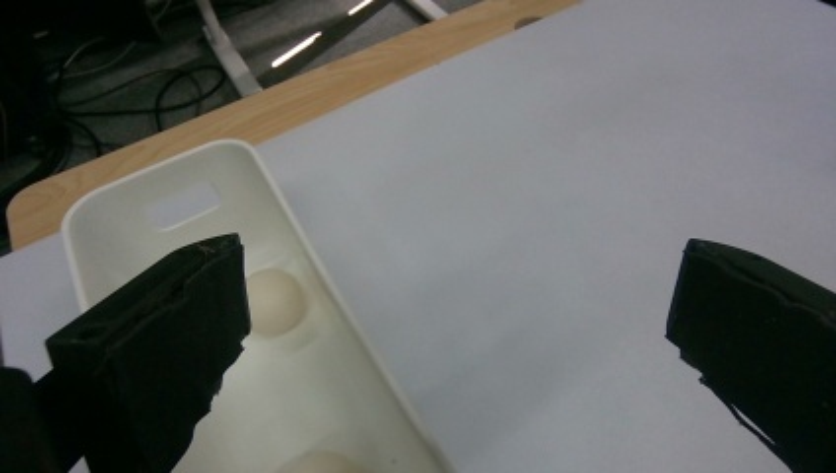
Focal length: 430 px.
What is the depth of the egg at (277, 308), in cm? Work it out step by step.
Physical size ≈ 3.9 cm
Opposite edges: (273, 268), (281, 333)
Size in the image = √((281 - 273)² + (333 - 268)²) = 65 px
Depth = focal length · physical size / size in the image = 430 · 3.9 / 65 = 25.8 cm
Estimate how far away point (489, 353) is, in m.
0.260
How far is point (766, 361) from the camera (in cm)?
6.7
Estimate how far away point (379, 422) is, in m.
0.237
